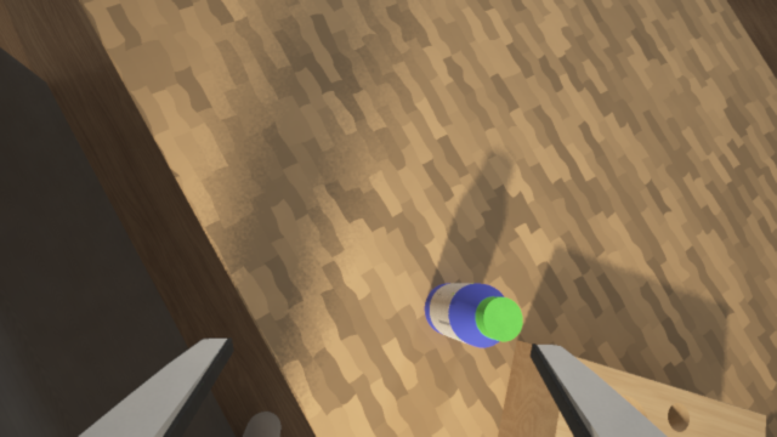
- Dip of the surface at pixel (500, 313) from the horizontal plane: 0°
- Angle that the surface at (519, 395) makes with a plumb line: 0°
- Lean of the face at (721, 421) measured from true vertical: 90°
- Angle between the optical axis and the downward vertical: 16°
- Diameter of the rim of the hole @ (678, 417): 2.2 cm
